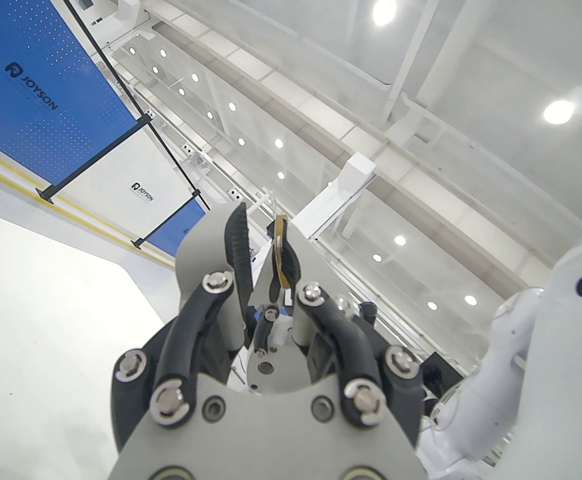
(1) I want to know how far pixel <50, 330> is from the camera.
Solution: The estimated depth of pixel <50, 330> from the camera is 0.32 meters.
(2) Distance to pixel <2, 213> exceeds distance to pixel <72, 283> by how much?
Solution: The depth offset of pixel <2, 213> relative to pixel <72, 283> is 0.87 meters.
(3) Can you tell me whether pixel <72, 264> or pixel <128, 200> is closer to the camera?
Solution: Of the two, pixel <72, 264> and pixel <128, 200>, the one nearest the camera is pixel <72, 264>.
